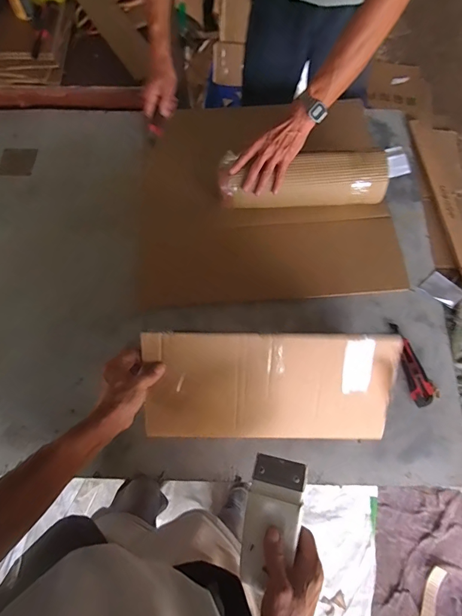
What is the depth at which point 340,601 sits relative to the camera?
1168mm

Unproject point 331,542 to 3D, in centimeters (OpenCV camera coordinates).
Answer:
(34.3, 79.9, 122.1)

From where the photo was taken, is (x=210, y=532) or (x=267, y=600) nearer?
(x=267, y=600)

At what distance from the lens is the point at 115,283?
0.812 metres

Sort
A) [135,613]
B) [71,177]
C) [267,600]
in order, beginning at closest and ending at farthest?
[135,613] < [267,600] < [71,177]

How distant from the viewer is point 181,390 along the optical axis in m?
0.578

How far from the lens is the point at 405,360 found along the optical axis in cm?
71.6

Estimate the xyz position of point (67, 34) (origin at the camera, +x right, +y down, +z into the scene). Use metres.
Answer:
(-0.430, -0.720, 0.943)

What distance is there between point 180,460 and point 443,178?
887mm

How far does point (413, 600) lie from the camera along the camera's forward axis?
1151mm

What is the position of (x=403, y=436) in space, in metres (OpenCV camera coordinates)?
(0.331, 0.247, 0.688)

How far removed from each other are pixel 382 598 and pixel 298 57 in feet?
5.391

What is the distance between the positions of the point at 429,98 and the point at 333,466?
7.196 ft

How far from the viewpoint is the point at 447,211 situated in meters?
0.845

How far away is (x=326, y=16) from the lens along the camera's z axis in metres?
0.841

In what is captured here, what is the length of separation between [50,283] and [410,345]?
2.611 feet

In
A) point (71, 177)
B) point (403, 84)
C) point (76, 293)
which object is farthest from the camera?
point (403, 84)

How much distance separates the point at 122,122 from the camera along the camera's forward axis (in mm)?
912

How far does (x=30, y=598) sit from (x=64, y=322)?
52.3 centimetres

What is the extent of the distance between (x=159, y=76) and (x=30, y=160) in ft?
1.310

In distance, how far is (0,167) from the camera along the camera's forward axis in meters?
0.903

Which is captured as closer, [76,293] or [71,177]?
[76,293]

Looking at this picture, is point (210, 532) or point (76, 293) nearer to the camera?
point (210, 532)
